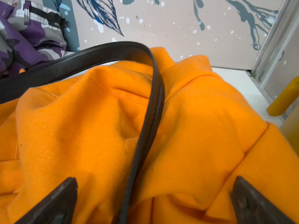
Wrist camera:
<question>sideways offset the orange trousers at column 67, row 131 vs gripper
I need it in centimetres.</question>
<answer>left by 7.2 cm</answer>
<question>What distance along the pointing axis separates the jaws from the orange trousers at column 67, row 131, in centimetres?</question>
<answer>3.9 cm</answer>
